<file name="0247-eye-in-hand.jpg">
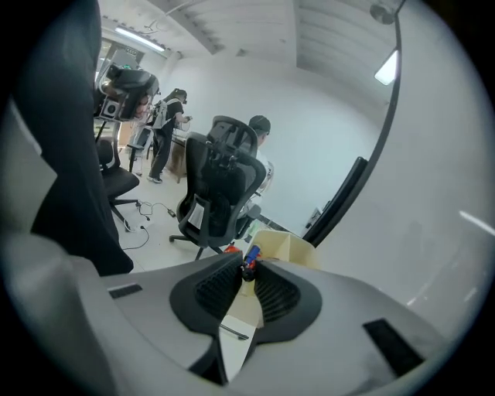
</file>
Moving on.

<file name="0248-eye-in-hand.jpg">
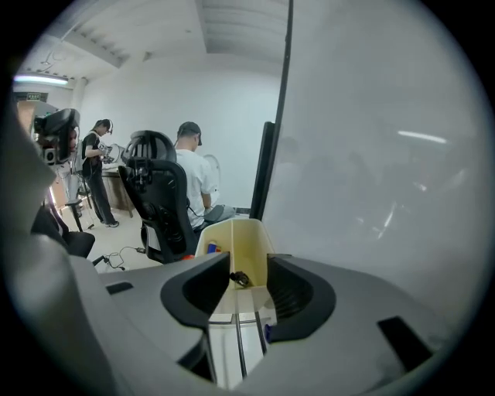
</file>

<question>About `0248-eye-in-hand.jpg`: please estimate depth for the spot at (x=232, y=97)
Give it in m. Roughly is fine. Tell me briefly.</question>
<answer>Somewhere near 1.5 m.</answer>
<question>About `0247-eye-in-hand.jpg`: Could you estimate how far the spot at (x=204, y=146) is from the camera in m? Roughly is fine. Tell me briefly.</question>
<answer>0.6 m or so.</answer>
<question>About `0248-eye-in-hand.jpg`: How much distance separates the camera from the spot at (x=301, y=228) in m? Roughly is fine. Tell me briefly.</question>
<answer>Roughly 0.1 m from the viewpoint.</answer>
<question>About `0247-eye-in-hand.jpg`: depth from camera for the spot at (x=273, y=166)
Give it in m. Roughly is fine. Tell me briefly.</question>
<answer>1.8 m from the camera.</answer>
